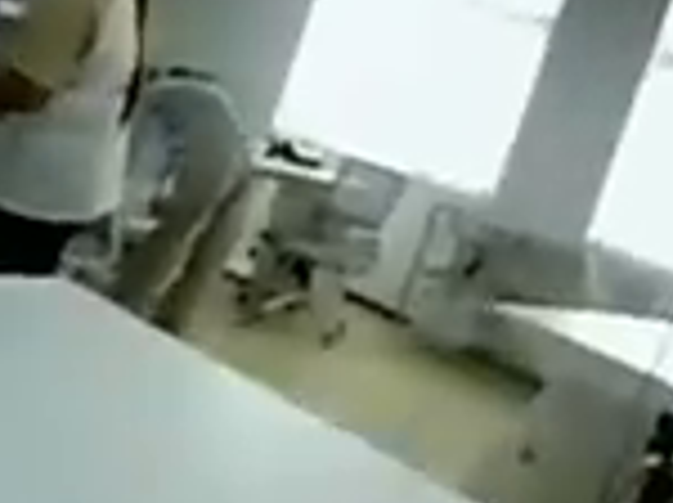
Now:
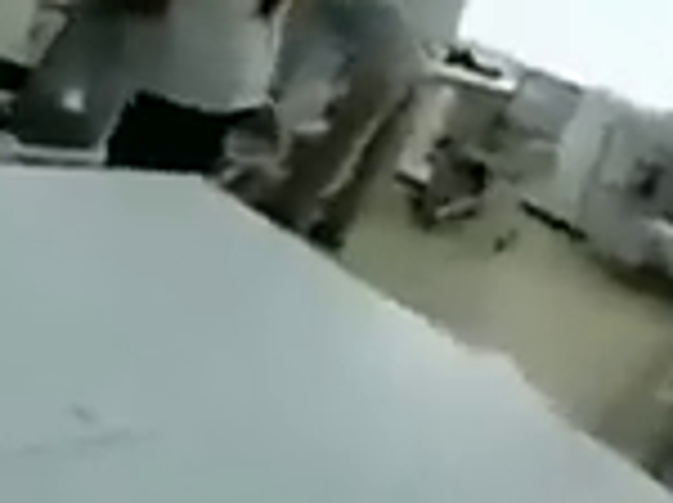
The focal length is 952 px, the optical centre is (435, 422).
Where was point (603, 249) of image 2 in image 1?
[428, 333]
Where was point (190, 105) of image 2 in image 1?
[33, 212]
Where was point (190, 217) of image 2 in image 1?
[69, 323]
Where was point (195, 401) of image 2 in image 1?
out of view
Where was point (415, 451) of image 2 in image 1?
out of view
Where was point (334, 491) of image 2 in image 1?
out of view
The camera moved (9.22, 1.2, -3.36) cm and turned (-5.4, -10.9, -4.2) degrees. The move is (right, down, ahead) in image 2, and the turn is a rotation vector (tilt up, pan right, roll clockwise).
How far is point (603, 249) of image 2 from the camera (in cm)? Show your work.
Same point in image 1: (428, 333)
Lens distortion: small
With the camera's turn undone = (428, 333) rotated by (5.4, 10.9, 4.2) degrees = (622, 245)
Shift in x = 622 - 603 = 19 px
Pixels from centre = 622 - 435 = 187 px
Depth = (focal length * move right - pixels from centre * move ahead) / shift = (952 * 9.22 - 187 * (-3.36)) / 19 = (8777.44 - (-628.32)) / 19 = 9405.76 / 19 = 495.0 cm
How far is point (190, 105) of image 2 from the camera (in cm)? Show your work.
Same point in image 1: (33, 212)
Lens distortion: too large to triangulate
Estimated depth ≈ 210.3 cm
